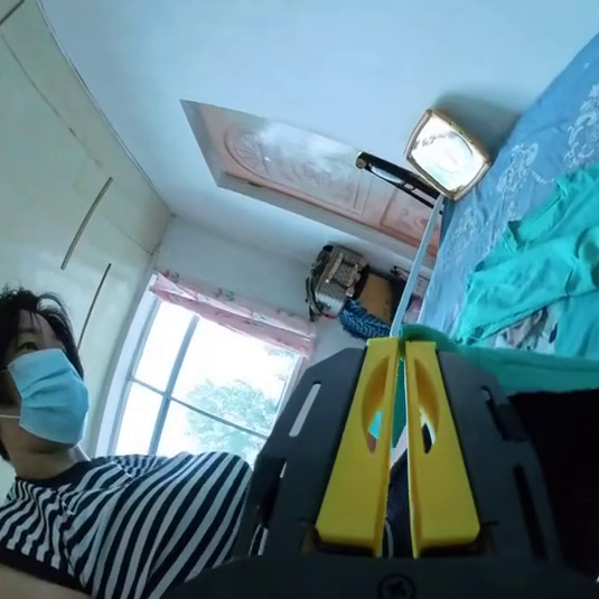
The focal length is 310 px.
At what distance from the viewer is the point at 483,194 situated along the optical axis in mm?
1113

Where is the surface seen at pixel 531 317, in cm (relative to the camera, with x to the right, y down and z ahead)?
(45.2, 2.4, 50.2)

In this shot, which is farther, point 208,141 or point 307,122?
point 208,141

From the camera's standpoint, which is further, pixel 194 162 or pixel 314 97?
pixel 194 162

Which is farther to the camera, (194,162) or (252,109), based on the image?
(194,162)

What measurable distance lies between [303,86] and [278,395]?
10.514 ft

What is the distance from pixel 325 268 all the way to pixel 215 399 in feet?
7.138

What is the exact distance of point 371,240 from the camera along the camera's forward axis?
2.713 meters

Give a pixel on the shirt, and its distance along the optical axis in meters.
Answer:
(586, 284), 0.361 meters

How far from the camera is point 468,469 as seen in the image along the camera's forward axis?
0.057m

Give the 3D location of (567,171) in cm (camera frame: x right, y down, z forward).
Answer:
(61.6, -35.0, 54.7)

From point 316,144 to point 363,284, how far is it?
1.465m

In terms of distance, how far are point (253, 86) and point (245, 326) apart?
8.378ft

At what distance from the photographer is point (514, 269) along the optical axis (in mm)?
642

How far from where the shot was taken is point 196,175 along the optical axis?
2868mm

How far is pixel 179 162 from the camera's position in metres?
2.771

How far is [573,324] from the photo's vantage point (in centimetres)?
36.7

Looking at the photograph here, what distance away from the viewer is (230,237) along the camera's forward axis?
391.9 cm
